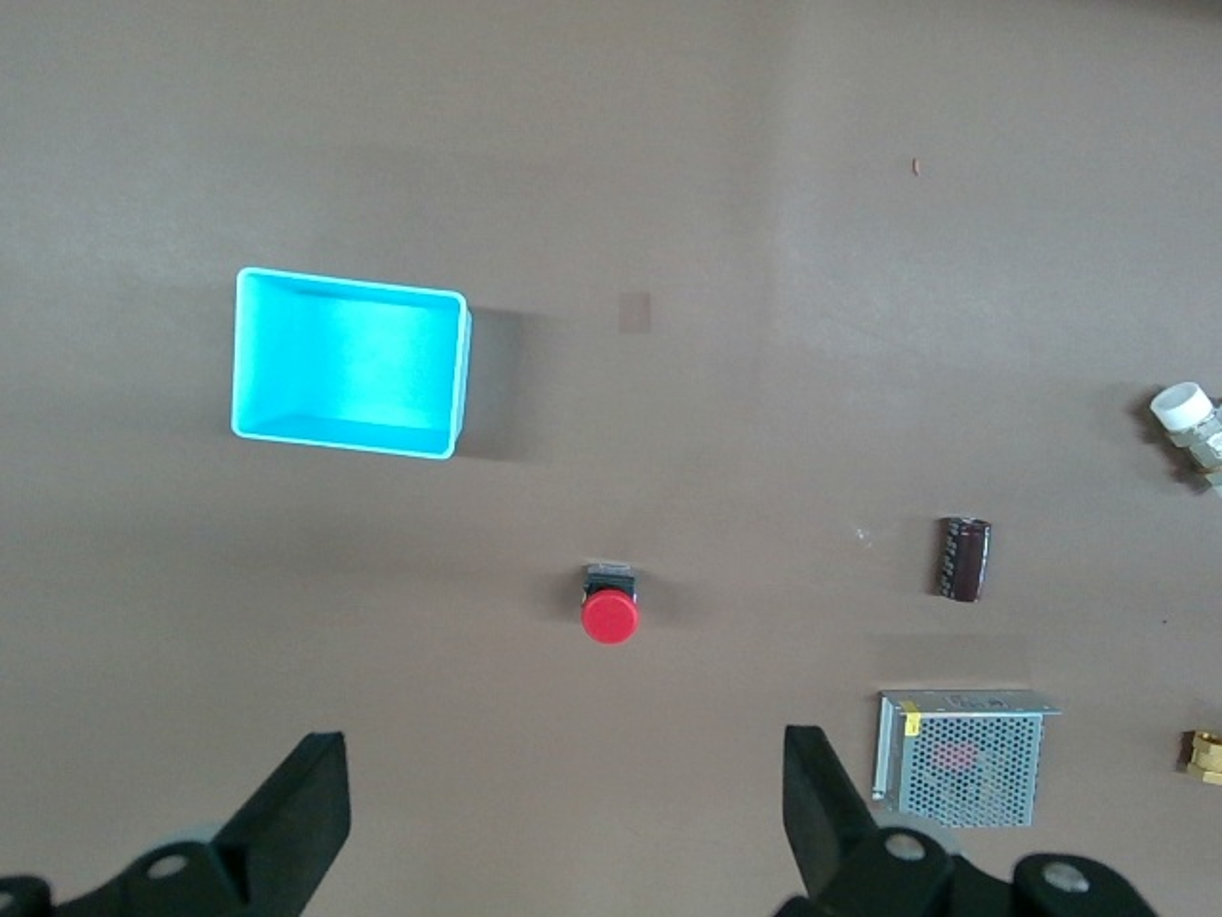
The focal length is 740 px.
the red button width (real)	3.6 centimetres
